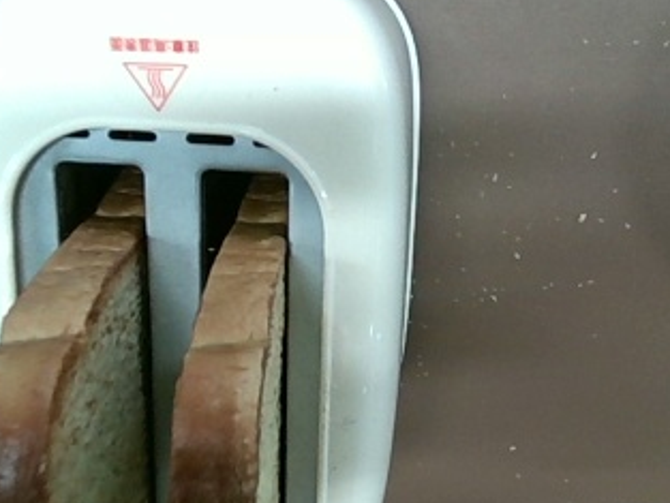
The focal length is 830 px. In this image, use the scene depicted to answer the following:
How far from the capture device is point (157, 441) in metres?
0.267

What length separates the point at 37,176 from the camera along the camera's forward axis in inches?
9.56

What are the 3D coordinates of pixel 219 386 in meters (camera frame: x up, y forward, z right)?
(-0.029, 0.185, -0.025)

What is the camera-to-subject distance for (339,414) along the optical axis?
0.828ft

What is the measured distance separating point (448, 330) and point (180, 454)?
24.9cm

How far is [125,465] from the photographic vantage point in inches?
9.65

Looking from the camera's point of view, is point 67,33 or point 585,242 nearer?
point 67,33

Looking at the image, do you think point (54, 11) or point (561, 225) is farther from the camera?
point (561, 225)

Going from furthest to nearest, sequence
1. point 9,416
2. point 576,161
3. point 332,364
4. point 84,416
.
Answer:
point 576,161
point 332,364
point 84,416
point 9,416

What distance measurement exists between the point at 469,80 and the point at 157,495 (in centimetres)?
22.2

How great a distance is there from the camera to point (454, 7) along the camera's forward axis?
1.208 ft

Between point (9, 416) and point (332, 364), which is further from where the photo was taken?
point (332, 364)

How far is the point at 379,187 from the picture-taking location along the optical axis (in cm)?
23.8

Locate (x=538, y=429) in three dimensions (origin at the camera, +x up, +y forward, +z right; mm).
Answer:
(-92, 425, 106)

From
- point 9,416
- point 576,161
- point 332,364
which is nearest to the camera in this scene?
point 9,416

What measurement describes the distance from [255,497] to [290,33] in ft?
0.391

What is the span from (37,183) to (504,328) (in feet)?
0.802

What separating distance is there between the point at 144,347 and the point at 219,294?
60 mm

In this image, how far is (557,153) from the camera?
383mm

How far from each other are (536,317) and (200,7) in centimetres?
25.0

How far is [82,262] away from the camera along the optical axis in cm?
22.6

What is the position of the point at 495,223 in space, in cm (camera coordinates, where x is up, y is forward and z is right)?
(1.4, 39.6, 7.8)

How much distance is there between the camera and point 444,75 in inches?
14.87
